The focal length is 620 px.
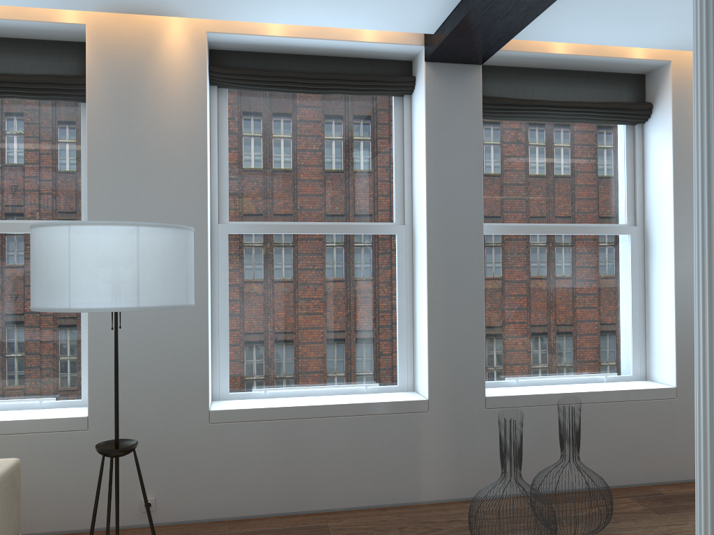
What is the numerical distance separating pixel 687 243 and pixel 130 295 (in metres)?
3.80

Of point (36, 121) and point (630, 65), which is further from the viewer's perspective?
point (630, 65)

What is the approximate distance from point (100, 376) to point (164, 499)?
32.8 inches

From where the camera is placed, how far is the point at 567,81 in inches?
180

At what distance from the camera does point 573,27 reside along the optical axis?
12.4 feet

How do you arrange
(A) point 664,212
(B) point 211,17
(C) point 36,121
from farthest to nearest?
(A) point 664,212 > (C) point 36,121 > (B) point 211,17

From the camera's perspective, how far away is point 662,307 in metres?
4.53

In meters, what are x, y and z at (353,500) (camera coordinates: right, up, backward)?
(-0.02, -1.49, -3.94)

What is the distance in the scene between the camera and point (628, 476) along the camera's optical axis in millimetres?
4304

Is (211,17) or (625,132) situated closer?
(211,17)

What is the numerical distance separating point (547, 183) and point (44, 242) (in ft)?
11.3

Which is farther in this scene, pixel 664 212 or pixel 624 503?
pixel 664 212

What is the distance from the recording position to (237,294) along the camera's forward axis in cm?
415

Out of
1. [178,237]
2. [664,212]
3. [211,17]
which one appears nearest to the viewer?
[178,237]

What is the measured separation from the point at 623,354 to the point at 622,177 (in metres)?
1.35

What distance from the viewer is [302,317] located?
4.23m

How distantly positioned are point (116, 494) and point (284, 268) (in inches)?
71.9

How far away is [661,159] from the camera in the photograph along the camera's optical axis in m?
4.52

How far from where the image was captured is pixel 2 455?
356 cm

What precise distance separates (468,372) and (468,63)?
205 cm

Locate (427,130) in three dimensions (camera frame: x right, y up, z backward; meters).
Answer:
(0.46, 0.90, -4.06)

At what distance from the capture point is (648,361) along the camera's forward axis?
15.3 ft

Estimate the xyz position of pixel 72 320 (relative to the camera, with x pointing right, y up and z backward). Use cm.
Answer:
(-182, -34, -395)
